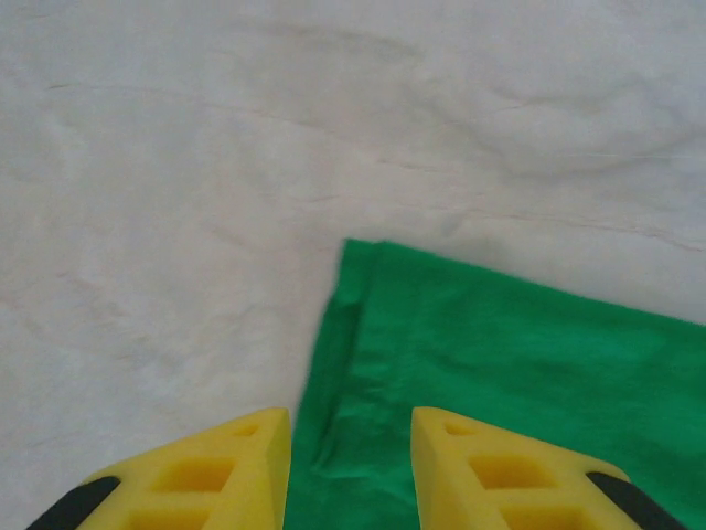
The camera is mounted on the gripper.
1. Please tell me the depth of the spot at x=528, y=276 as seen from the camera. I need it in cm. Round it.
It's 14 cm away.
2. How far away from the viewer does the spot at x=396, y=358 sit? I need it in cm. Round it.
The camera is 15 cm from the spot at x=396, y=358.
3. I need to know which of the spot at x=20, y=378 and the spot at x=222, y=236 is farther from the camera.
My answer is the spot at x=20, y=378.
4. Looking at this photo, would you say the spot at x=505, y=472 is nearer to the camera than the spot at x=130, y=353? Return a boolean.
True
